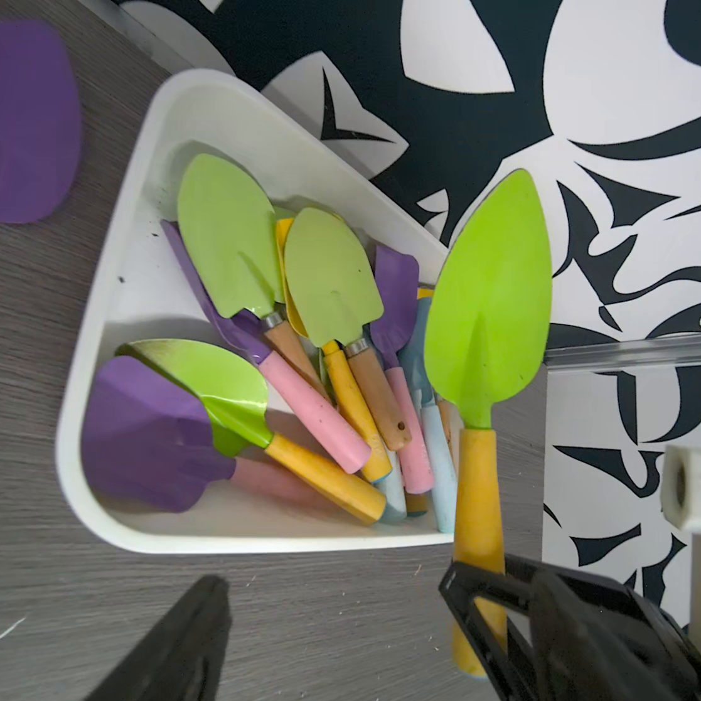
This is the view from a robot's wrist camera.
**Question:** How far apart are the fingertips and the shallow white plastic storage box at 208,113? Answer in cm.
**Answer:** 26.3 cm

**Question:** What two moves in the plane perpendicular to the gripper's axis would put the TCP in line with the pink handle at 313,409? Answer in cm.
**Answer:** left: 3.8 cm, then down: 7.0 cm

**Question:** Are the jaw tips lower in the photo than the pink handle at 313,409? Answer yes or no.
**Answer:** yes

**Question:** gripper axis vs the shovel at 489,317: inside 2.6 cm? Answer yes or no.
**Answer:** no

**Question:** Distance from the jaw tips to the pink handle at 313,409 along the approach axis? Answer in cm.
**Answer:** 18.3 cm

